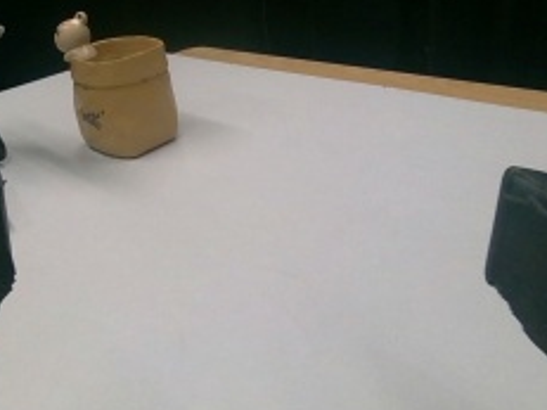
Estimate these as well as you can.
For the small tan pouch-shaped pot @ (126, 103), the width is 7.4 cm.
